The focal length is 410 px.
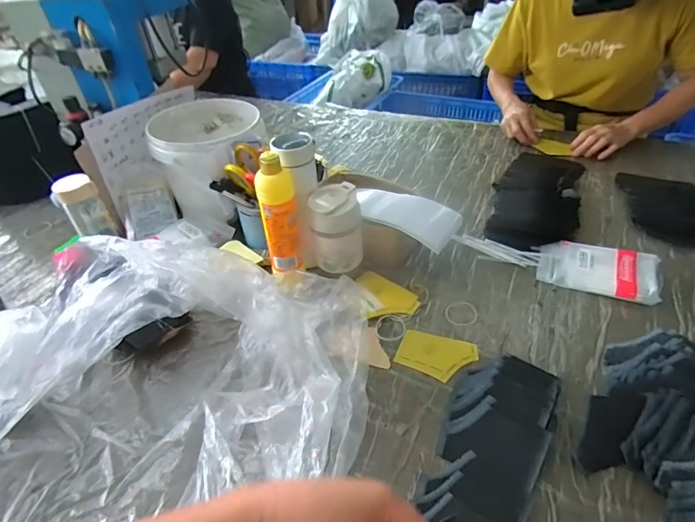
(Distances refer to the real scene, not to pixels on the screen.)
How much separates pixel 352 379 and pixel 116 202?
1.863 ft

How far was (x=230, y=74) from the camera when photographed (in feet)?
4.747

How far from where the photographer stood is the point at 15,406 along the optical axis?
1.476ft

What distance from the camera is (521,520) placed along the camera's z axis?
0.415 m

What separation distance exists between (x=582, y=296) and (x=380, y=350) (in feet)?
1.096

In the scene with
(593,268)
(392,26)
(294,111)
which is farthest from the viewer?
(392,26)

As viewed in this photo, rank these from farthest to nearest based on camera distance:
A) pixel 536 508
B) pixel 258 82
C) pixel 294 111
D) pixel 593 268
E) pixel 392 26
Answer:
pixel 258 82, pixel 392 26, pixel 294 111, pixel 593 268, pixel 536 508

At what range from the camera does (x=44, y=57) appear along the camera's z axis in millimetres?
791

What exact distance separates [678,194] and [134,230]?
103.1 cm

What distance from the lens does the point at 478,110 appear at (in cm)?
168.5

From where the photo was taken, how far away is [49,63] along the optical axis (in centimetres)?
80.1

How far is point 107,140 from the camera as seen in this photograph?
2.439ft

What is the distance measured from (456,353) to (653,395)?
0.726ft

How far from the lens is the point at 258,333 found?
0.523 m

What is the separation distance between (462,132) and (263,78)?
5.888 feet

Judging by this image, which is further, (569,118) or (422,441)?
(569,118)

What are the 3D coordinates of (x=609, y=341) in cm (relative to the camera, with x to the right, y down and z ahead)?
(37.0, 11.3, 58.2)

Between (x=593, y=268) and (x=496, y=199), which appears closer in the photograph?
(x=593, y=268)

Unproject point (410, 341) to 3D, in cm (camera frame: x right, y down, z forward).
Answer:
(9.1, 11.6, 59.7)

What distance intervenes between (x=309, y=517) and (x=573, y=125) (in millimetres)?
1117

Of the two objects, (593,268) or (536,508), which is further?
(593,268)

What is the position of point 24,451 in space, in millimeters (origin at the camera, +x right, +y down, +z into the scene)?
(-386, 227, 493)

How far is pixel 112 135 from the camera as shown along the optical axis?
0.750 m
